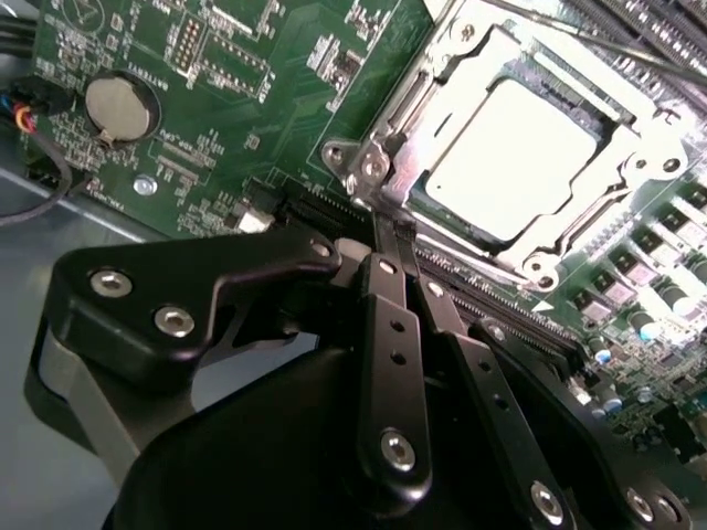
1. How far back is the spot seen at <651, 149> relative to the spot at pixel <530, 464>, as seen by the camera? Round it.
7 cm.
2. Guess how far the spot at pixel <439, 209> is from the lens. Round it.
15 cm.
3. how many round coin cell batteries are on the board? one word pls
One
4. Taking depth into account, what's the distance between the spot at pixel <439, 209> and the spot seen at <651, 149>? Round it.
7 cm.
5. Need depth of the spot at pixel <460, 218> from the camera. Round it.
15 cm.
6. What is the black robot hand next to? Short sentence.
The black robot hand is next to the metal CPU socket on the green circuit board.
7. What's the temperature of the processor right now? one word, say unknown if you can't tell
Unknown
